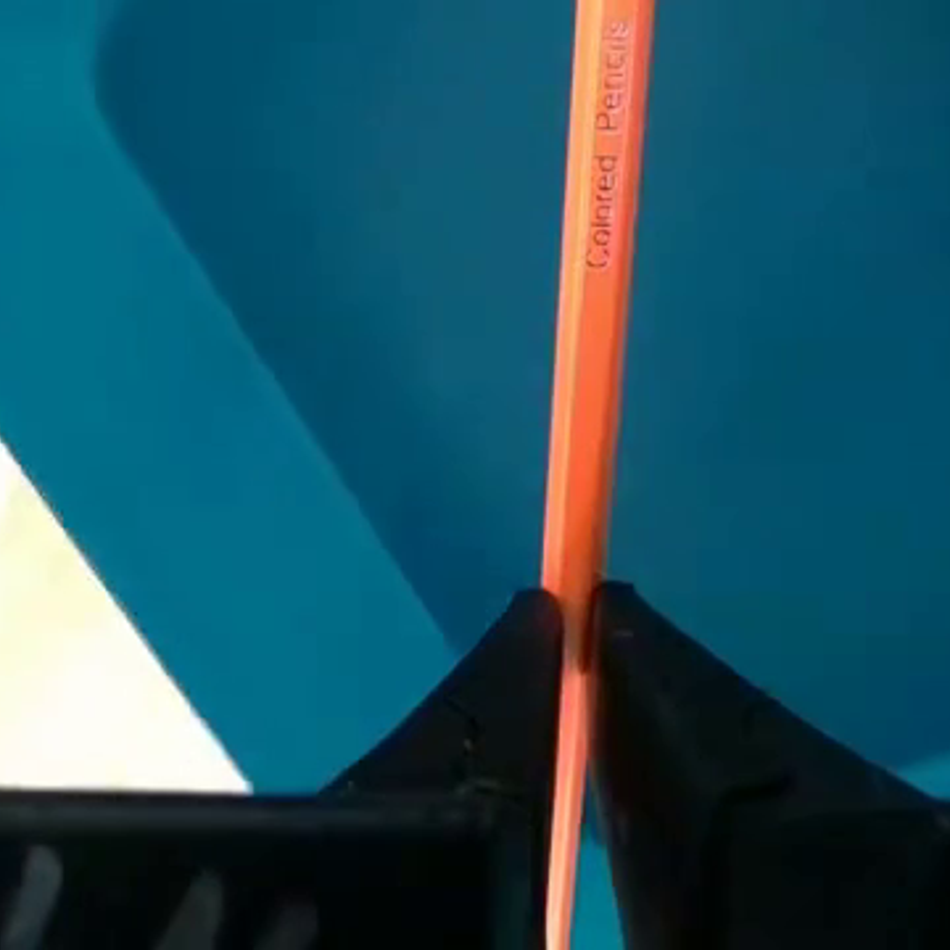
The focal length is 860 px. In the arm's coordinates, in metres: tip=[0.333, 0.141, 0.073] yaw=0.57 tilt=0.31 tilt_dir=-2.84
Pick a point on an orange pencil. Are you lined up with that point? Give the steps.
Orange pencil: pixel (584, 317)
Going straight down, the gripper lands at: (653, 472)
Gap right in the picture ≈ 0.002 m
Gap up in the picture ≈ 0.040 m
Picture right, in the arm's axes = (cos(yaw), sin(yaw)) = (cos(0.57), sin(0.57)) = (0.842, 0.540)
Picture up, in the arm's axes = (-sin(yaw), cos(yaw)) = (-0.540, 0.842)
Move = gap right × picture right + gap up × picture up = 0.002 × (0.842, 0.540) + 0.040 × (-0.540, 0.842) = (-0.020, 0.035) m
New position = tip + move = (0.333, 0.141) + (-0.020, 0.035) = (0.313, 0.176) m
Length of the move = √((-0.020)² + 0.035²) = 0.040 m
Lined up (within 0.02 m)? 0.040 ≥ 0.02, so no
